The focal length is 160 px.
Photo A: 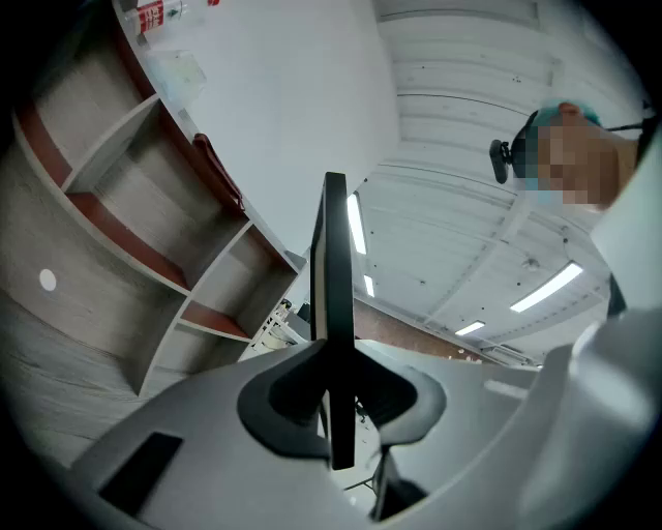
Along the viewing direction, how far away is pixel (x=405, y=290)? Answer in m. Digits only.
3.72

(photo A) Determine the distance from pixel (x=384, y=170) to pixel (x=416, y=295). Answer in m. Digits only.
3.11

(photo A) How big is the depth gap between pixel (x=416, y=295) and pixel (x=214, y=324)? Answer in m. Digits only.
3.27

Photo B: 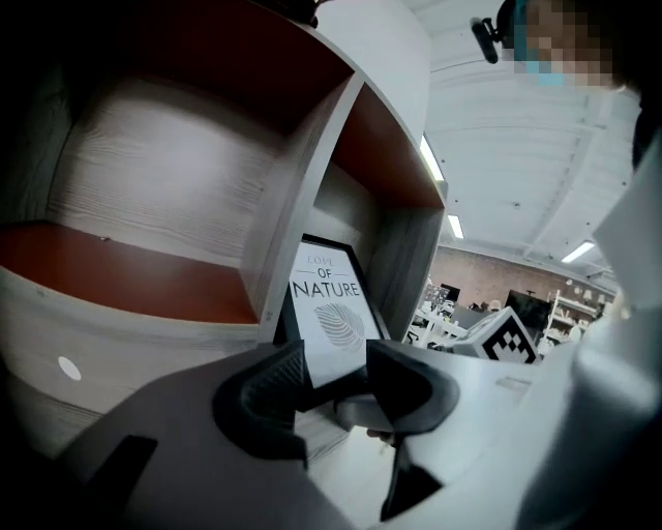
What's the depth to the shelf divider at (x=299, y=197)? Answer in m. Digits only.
0.08

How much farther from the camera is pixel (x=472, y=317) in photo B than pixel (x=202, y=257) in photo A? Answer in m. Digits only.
1.21

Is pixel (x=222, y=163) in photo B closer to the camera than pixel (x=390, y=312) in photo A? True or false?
true

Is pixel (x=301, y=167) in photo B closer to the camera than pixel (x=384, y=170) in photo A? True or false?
true

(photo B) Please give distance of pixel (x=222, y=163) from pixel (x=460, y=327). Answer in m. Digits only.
2.45

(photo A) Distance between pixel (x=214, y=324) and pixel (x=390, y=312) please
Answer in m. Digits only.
5.45

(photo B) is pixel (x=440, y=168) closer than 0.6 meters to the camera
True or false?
false

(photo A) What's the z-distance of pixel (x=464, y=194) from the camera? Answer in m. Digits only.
1.30

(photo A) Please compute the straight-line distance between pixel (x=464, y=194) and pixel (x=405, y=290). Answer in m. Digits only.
2.84

